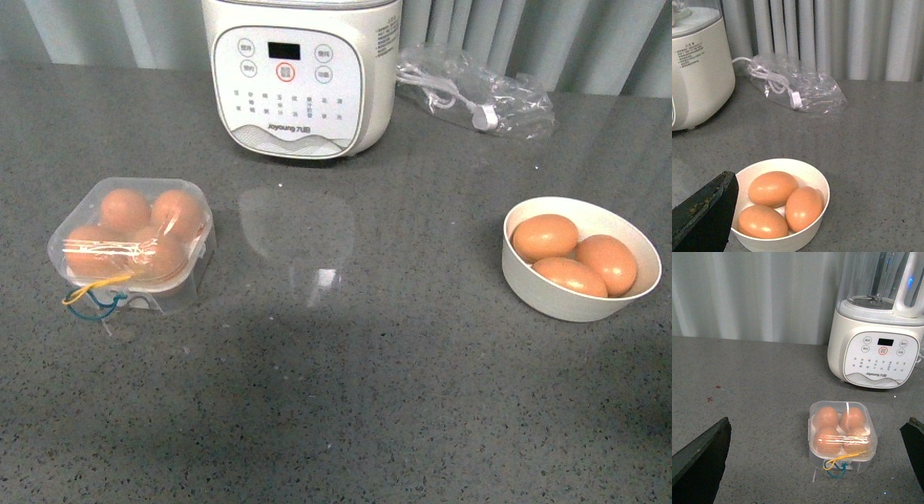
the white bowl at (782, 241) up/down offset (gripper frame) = Down by 18cm.
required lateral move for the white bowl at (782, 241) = Left.
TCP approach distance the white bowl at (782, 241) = 11cm.
